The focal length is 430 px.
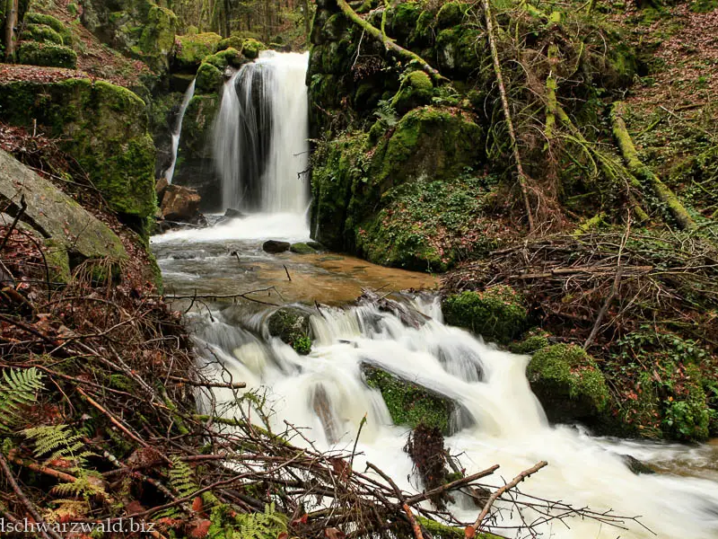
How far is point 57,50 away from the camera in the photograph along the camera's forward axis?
32.7ft

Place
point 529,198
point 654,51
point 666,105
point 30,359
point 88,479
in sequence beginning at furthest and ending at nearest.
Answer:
point 654,51, point 666,105, point 529,198, point 30,359, point 88,479

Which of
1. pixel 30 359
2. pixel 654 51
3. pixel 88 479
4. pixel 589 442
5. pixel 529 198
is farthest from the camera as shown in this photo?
pixel 654 51

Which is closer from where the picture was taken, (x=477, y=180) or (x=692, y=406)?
(x=692, y=406)

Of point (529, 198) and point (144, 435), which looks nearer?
point (144, 435)

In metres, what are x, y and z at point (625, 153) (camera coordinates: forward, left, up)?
(9.66, -5.91, 2.59)

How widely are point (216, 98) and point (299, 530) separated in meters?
19.4

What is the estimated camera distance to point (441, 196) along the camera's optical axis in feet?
33.1

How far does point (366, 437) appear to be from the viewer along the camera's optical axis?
4.79 meters

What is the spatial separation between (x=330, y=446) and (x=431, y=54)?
10.9 meters

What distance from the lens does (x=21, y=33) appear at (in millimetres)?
11405

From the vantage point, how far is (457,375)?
19.9 feet

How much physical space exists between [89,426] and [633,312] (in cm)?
668

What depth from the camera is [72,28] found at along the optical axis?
18.0 meters

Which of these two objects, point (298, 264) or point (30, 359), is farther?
point (298, 264)

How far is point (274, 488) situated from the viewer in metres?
2.01

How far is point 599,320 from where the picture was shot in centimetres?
613

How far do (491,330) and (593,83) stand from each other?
929 centimetres

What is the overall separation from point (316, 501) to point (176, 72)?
22348mm

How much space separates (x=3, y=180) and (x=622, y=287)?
782 centimetres

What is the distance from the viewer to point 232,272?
28.9 feet

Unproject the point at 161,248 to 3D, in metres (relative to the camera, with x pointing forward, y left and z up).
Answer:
(11.23, 5.27, 0.56)

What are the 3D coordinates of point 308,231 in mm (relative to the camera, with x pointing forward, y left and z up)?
(14849, 1779, 1332)
